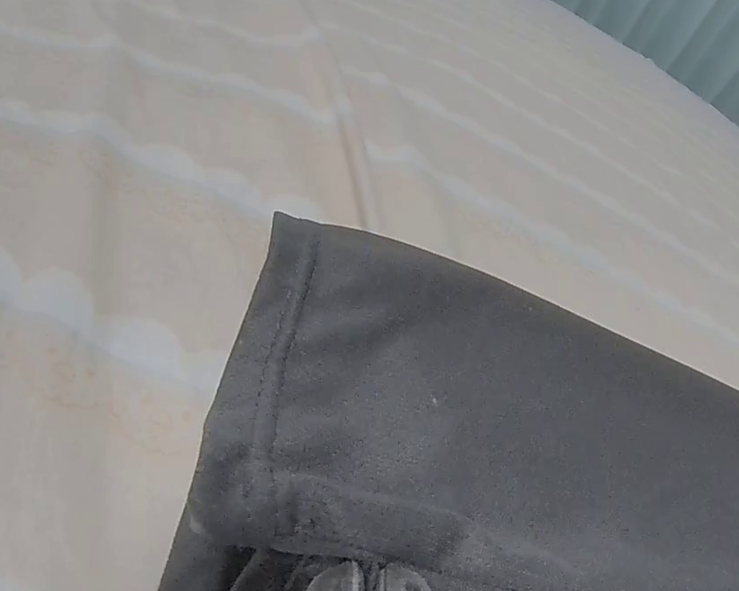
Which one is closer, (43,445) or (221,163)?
(43,445)

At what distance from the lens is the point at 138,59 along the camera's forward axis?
216 mm

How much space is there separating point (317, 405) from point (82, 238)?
93mm

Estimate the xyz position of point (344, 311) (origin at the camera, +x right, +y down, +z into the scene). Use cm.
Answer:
(-0.8, 0.5, 14.3)

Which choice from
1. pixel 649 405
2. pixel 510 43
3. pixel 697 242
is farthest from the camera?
pixel 510 43

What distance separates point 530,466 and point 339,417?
0.062 metres

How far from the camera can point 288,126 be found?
0.213 meters

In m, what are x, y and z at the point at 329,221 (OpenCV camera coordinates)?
(-0.016, -0.029, 0.179)

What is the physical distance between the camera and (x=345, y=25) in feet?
1.088

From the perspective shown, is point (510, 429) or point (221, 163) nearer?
point (510, 429)

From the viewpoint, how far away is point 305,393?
0.122 m

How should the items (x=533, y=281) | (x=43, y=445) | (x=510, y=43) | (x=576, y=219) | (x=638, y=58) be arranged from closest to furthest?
(x=43, y=445), (x=533, y=281), (x=576, y=219), (x=510, y=43), (x=638, y=58)

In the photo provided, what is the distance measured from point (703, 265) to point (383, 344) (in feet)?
0.970

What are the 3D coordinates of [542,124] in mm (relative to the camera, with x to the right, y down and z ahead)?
(132, -134, 337)

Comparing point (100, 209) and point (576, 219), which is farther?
point (576, 219)

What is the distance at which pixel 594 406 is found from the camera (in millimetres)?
156

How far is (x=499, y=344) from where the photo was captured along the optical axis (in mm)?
157

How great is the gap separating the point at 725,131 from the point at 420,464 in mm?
1105

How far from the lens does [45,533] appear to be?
0.083m

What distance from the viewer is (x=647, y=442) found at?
156 millimetres

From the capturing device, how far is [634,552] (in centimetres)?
12.5

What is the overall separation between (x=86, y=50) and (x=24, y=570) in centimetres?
24.6

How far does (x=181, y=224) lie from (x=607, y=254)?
0.221 m
